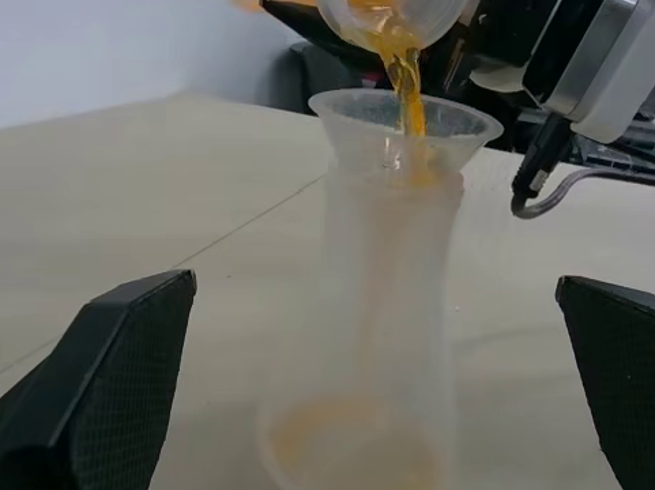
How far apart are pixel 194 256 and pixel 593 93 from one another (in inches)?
11.23

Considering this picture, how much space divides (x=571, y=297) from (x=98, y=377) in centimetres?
8.0

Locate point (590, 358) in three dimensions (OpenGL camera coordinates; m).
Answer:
(0.044, -0.019, -0.089)

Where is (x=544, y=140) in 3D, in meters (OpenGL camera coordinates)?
(0.088, 0.043, -0.217)

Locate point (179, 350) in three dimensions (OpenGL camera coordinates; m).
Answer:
(-0.026, -0.018, -0.092)

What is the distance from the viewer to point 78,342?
0.07m

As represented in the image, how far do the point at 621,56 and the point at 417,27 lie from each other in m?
0.07

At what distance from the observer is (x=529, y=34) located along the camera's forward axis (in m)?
0.19

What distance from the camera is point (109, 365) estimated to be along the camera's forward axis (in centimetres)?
6.5

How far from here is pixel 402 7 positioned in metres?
0.17

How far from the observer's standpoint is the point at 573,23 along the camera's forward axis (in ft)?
0.59

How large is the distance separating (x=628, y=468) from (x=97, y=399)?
7.2 cm

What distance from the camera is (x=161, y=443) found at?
8.2 cm

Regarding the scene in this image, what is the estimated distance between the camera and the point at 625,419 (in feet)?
0.25

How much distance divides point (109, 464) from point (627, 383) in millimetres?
72

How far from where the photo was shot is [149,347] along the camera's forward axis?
3.03 inches

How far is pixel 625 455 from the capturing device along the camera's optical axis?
75 millimetres
